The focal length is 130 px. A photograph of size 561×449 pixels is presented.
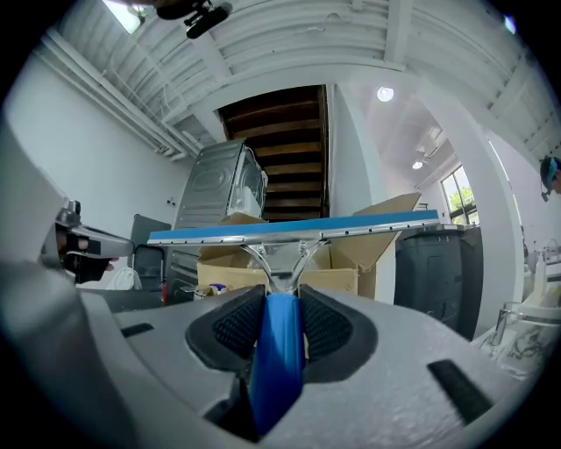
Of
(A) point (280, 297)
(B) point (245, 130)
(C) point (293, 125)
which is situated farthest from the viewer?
(B) point (245, 130)

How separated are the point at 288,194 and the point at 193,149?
1718mm

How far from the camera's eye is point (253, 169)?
1082mm

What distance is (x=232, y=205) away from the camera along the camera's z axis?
32.56 inches

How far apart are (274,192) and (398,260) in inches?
67.66

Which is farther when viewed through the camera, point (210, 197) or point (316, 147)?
point (316, 147)

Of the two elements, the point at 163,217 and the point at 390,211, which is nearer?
the point at 390,211

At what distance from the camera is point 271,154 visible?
62.69 inches

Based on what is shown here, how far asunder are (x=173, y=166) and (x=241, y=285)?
9.094 ft

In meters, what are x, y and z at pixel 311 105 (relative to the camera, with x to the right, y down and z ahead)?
(0.323, -1.247, 1.138)

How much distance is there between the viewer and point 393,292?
1.373ft

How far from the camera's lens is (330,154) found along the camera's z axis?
167.3cm

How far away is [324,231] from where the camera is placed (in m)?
0.12

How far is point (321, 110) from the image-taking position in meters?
1.16

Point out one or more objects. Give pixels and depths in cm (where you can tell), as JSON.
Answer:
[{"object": "blue handle", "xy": [279, 350]}, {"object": "blade", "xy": [294, 228], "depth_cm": 12.8}]

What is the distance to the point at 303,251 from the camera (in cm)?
11.5

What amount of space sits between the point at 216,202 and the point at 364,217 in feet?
2.81

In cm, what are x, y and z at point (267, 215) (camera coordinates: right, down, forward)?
(-24.7, -11.1, 235.6)
